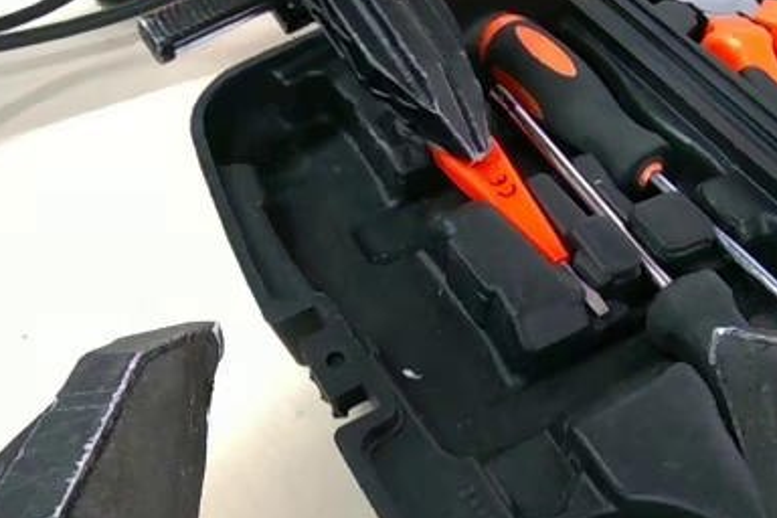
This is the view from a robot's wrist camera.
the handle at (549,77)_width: 2.3 centimeters
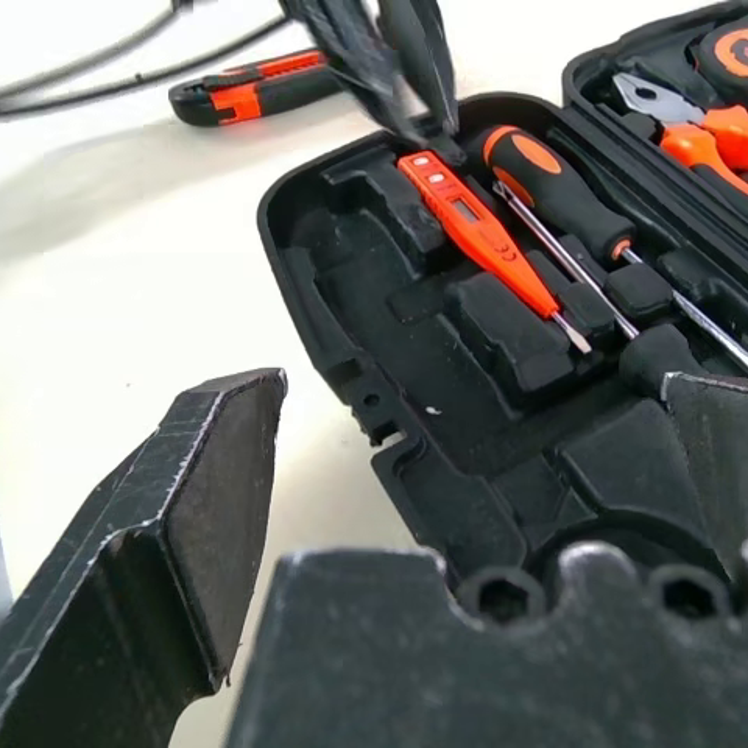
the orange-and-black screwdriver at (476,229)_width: 1.5 centimeters
